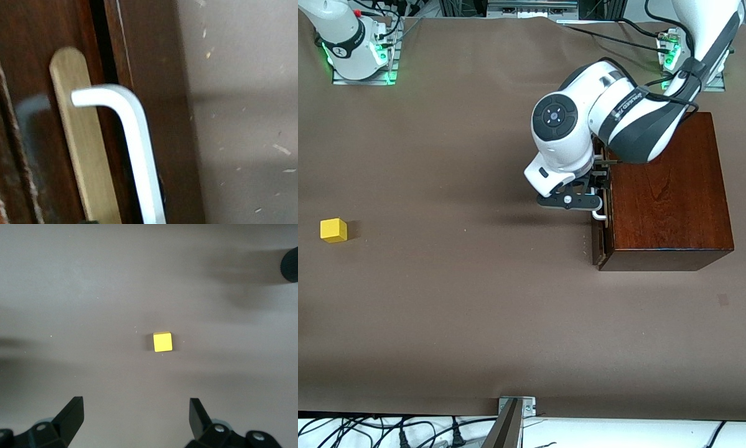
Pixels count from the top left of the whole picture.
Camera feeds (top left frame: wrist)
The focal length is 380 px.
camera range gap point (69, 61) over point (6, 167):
3.2 centimeters
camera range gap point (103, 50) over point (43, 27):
4.7 centimeters
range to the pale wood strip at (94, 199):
19.8 centimeters
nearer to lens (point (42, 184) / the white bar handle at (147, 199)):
point (42, 184)
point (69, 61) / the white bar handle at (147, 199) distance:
7.8 centimeters
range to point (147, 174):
19.5 centimeters
